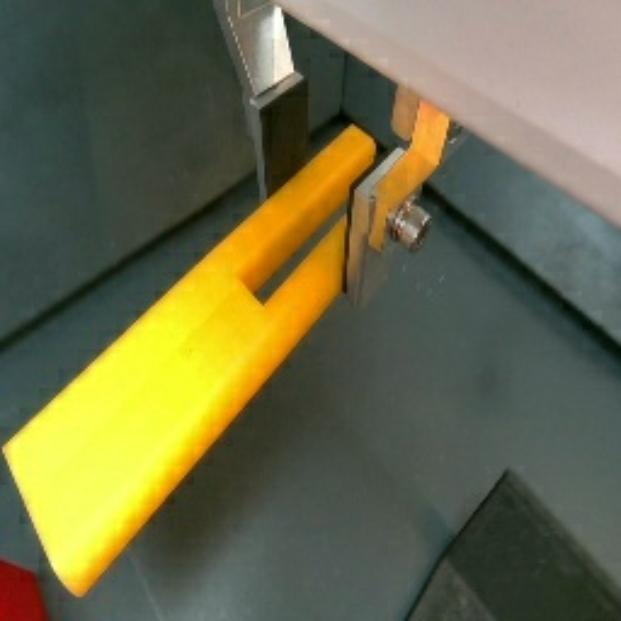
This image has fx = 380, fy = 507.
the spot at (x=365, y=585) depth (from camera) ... 16.6 centimeters
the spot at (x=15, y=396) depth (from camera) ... 19.4 centimeters
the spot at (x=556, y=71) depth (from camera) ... 5.6 centimeters
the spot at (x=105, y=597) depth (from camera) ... 15.7 centimeters
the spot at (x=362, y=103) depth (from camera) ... 30.1 centimeters
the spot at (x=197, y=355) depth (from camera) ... 12.5 centimeters
